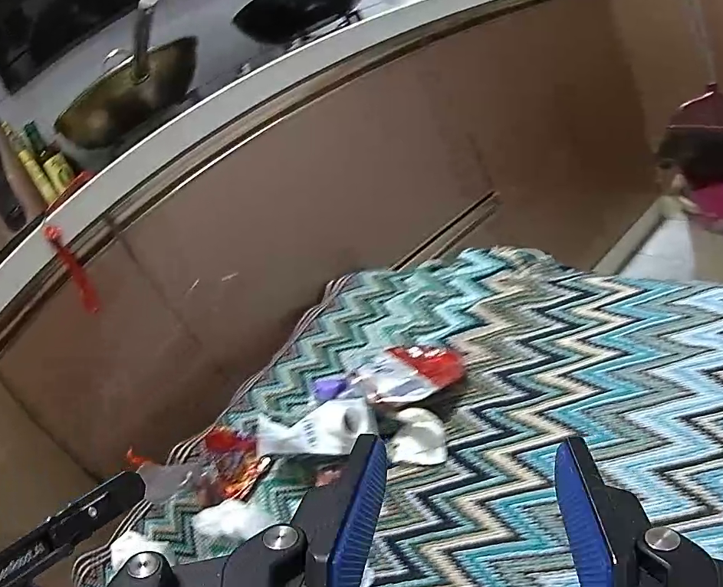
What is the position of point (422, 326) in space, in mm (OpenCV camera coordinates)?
(67, 35, 512)

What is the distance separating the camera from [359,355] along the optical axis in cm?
54.1

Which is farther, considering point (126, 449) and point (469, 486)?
point (126, 449)

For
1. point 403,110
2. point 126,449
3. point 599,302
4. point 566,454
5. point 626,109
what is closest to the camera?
point 566,454

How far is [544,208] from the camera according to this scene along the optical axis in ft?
3.048

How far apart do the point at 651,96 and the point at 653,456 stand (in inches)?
43.68

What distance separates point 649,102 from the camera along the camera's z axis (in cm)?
100.1

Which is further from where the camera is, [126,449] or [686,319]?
[126,449]

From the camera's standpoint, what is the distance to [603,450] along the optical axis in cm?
28.0

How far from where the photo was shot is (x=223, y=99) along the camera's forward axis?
0.586 meters

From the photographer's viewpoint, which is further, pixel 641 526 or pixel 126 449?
pixel 126 449

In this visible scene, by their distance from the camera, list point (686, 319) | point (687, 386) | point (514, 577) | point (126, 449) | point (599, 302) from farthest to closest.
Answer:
point (126, 449) > point (599, 302) > point (686, 319) > point (687, 386) > point (514, 577)

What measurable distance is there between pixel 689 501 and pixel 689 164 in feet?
2.535

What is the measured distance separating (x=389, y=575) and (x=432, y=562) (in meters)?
0.035

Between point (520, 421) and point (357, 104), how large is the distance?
0.539 meters

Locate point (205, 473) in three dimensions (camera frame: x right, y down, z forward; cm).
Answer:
(-17.0, 17.9, 44.9)

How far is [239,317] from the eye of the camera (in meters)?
0.670

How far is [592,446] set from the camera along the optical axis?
11.30 inches

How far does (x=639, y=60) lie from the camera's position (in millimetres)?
951

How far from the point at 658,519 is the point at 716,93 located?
0.827 m

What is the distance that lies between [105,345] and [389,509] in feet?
1.490

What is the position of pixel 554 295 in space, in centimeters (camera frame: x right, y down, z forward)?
(18.6, 0.1, 43.2)

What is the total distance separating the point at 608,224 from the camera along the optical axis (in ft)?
3.449
